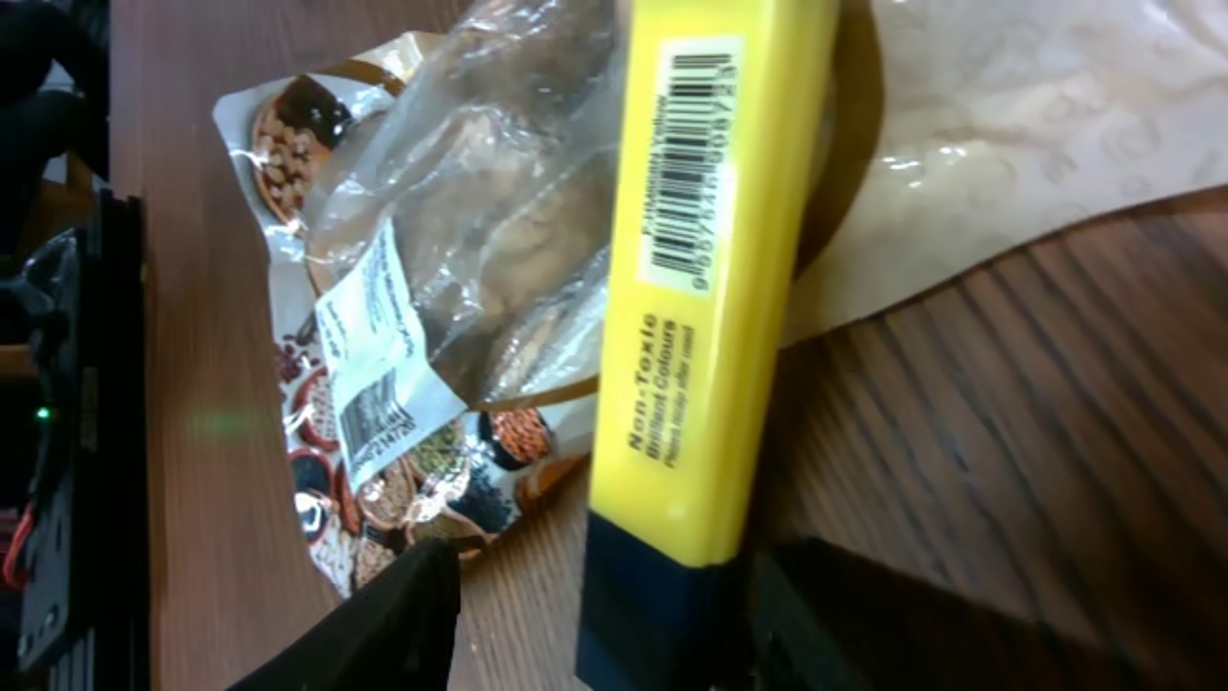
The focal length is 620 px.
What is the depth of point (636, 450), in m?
0.090
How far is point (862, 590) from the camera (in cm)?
9.3
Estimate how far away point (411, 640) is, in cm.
7.5
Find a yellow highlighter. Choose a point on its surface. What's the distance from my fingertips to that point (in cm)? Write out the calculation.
Where the fingertips would meet: pixel (607, 571), depth ≈ 9.5 cm
Yellow highlighter: pixel (732, 56), depth ≈ 7.4 cm
Ahead = object depth - fingertip depth = 7.4 - 9.5 = -2.1 cm
Right of the fingertips ≈ 1.5 cm
Down from the fingertips ≈ -6.9 cm
Distance = √(ahead² + right² + down²) = √((-2.1)² + 1.5² + (-6.9)²) = 7.4 cm
